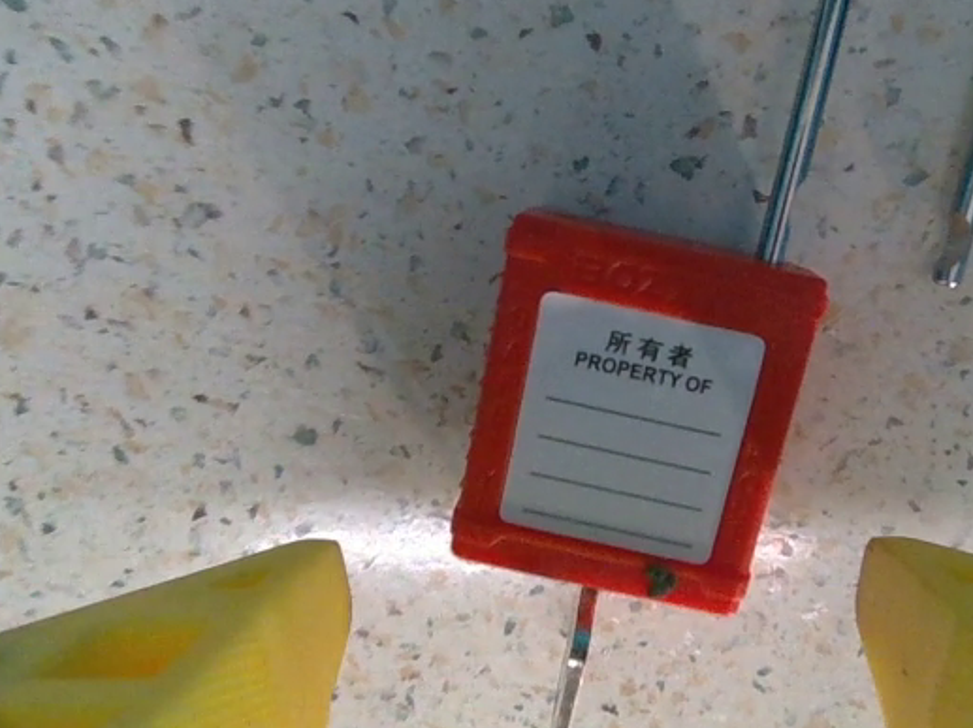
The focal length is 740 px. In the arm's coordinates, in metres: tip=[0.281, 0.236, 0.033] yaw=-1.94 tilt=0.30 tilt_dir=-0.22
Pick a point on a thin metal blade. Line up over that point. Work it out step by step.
Thin metal blade: pixel (576, 674)
Spot straight below the gripper: (602, 578)
Gap right in the picture ~ -0.005 m
Gap up in the picture ~ -0.029 m
Picture right, in the arm's axes = (cos(yaw), sin(yaw)) = (cos(-1.94), sin(-1.94)) = (-0.361, -0.933)
Picture up, in the arm's axes = (-sin(yaw), cos(yaw)) = (0.933, -0.361)
Move = gap right * picture right + gap up * picture up = -0.005 * (-0.361, -0.933) + (-0.029) * (0.933, -0.361) = (-0.025, 0.015) m
New position = tip + move = (0.281, 0.236) + (-0.025, 0.015) = (0.256, 0.251) m
Distance to move = sqrt((-0.025)**2 + 0.015**2) = 0.029 m
Lined up already (within 0.02 m)? 0.029 >= 0.02, so no
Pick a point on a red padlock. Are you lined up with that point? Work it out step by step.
Red padlock: pixel (638, 412)
Spot straight below the gripper: (602, 578)
Gap right in the picture ~ 0.005 m
Gap up in the picture ~ 0.021 m
Picture right, in the arm's axes = (cos(yaw), sin(yaw)) = (cos(-1.94), sin(-1.94)) = (-0.361, -0.933)
Picture up, in the arm's axes = (-sin(yaw), cos(yaw)) = (0.933, -0.361)
Move = gap right * picture right + gap up * picture up = 0.005 * (-0.361, -0.933) + 0.021 * (0.933, -0.361) = (0.018, -0.012) m
New position = tip + move = (0.281, 0.236) + (0.018, -0.012) = (0.299, 0.224) m
Distance to move = sqrt(0.018**2 + (-0.012)**2) = 0.022 m
Lined up (within 0.02 m)? 0.022 >= 0.02, so no
